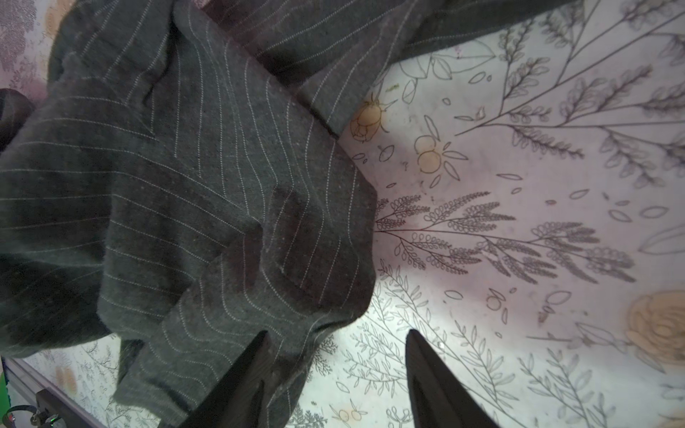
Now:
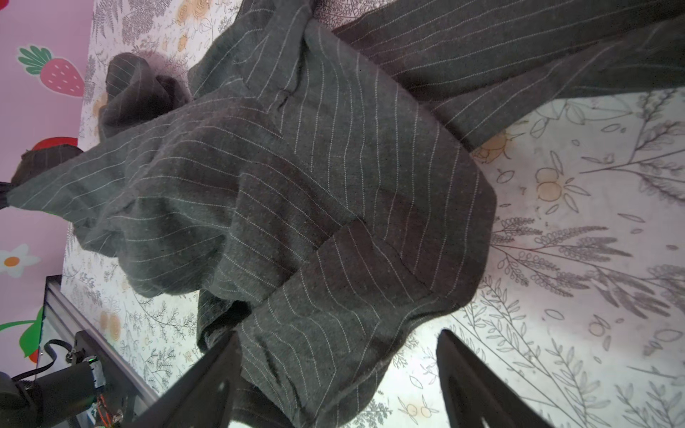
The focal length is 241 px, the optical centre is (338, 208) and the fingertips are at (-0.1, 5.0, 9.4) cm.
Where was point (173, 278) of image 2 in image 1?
[51, 329]
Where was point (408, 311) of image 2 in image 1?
[311, 323]
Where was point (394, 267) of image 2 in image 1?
[273, 285]
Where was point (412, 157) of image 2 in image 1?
[292, 149]
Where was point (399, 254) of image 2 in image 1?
[280, 268]
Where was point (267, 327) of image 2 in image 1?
[154, 369]
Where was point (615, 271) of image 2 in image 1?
[502, 238]
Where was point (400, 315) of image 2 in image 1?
[304, 328]
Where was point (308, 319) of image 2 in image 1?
[203, 350]
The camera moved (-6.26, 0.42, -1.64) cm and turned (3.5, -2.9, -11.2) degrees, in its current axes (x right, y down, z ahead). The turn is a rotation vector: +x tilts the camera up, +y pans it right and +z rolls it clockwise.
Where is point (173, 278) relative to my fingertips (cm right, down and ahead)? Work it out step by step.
Same point in image 1: (51, 329)
Lens distortion: small
Without the rotation = (51, 329) rotated by (-3.5, 2.9, 11.2) degrees = (54, 284)
Shift in x = 54 - 173 = -119 px
Pixels from centre = 54 - 338 = -284 px
Depth = (focal length * move right - pixels from centre * move ahead) / shift = (241 * (-6.26) - (-284) * (-1.64)) / (-119) = (-1508.66 - 465.76) / (-119) = -1974.42 / (-119) = 16.6 cm
Right of the camera ~ -11.5 cm
Down from the camera ~ 4.5 cm
From the fingertips = (right, down, depth) - fingertips = (-11.5, 4.5, 16.6) - (-0.1, 5.0, 9.4) = (-11.4, -0.5, 7.2) cm
Between the fingers? no
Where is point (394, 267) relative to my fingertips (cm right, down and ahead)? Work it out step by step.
Same point in image 1: (273, 285)
Lens distortion: small
Without the rotation = (273, 285) rotated by (-3.5, 2.9, 11.2) degrees = (270, 287)
Shift in x = 270 - 394 = -124 px
Pixels from centre = 270 - 338 = -68 px
Depth = (focal length * move right - pixels from centre * move ahead) / shift = (241 * (-6.26) - (-68) * (-1.64)) / (-124) = (-1508.66 - 111.52) / (-124) = -1620.18 / (-124) = 13.1 cm
Right of the camera ~ 3.0 cm
Down from the camera ~ 3.0 cm
From the fingertips = (right, down, depth) - fingertips = (3.0, 3.0, 13.1) - (-0.1, 5.0, 9.4) = (3.1, -2.0, 3.7) cm
Between the fingers? no
